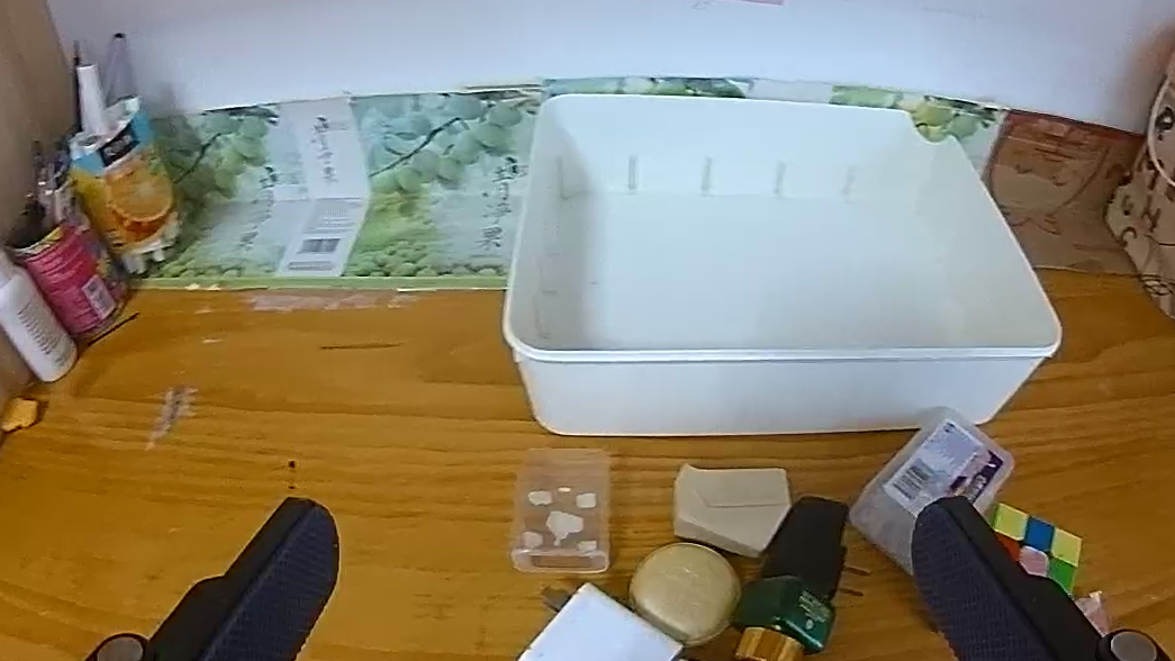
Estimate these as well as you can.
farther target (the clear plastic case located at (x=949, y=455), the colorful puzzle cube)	the clear plastic case
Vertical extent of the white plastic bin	0.083 metres
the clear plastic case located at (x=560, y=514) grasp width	0.050 metres
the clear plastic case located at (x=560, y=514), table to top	0.016 metres
